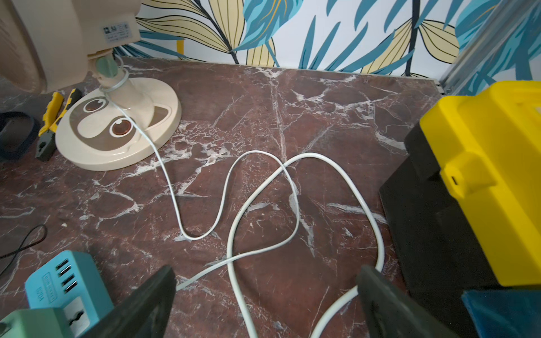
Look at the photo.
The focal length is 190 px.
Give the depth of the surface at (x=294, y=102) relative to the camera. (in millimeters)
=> 408 mm.
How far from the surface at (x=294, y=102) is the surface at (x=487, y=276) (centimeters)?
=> 35.4 cm.
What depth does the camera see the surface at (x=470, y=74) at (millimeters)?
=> 424 mm.
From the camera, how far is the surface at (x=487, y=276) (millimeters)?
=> 131 mm.
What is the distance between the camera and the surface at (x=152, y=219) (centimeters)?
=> 28.2 cm.
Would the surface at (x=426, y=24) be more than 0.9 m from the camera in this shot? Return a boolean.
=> False
